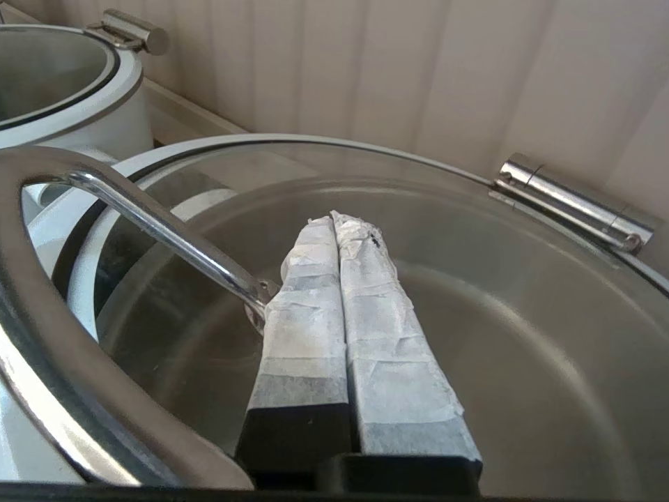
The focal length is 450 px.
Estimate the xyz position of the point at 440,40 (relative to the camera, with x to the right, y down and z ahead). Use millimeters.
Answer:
(85, -171, 372)

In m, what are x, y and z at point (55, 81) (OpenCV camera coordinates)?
(-0.345, -0.210, 0.525)

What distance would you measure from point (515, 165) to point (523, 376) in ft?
0.543

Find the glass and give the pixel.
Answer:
(443, 230)

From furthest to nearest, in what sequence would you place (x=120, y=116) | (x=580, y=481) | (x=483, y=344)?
(x=120, y=116), (x=483, y=344), (x=580, y=481)

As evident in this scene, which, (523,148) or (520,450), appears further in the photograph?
(523,148)

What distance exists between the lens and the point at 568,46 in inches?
12.58

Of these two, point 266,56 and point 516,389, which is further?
point 266,56

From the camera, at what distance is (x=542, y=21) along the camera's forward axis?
1.057 feet

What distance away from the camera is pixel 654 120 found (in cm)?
30.7

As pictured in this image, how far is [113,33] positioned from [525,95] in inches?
18.59

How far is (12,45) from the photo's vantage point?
0.527 m

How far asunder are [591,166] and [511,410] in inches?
7.49

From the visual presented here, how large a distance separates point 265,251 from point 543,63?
0.790ft

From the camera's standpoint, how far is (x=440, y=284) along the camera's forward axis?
1.110 feet

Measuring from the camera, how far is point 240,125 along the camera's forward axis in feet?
1.904

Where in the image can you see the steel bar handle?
(164, 233)

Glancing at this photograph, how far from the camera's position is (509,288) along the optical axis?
32.5 cm

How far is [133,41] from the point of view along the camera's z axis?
1.662 ft
